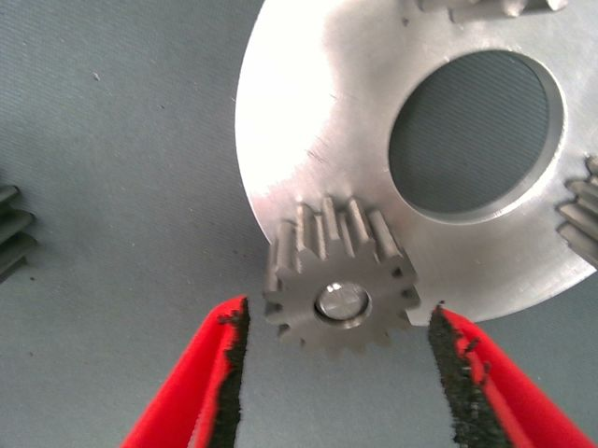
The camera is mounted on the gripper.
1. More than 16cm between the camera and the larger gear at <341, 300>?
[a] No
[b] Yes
[a]
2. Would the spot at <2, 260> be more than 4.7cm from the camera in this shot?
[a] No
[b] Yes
[b]
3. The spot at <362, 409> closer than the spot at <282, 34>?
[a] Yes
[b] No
[b]
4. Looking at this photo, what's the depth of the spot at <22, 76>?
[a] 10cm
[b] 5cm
[a]
